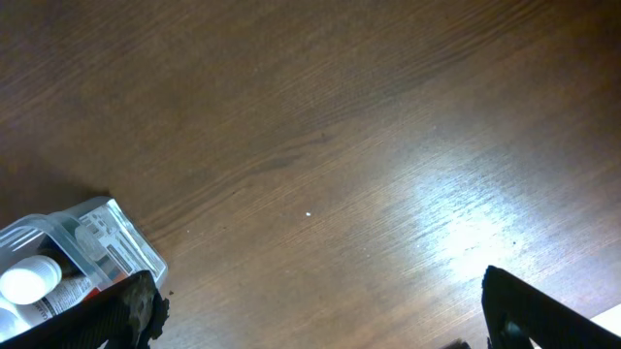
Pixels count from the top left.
lateral correction for the white cap at (x=31, y=277) (centimeters; count left as positive): 19.6
the white cap at (x=31, y=277) distance along gripper axis (centimeters): 9.7
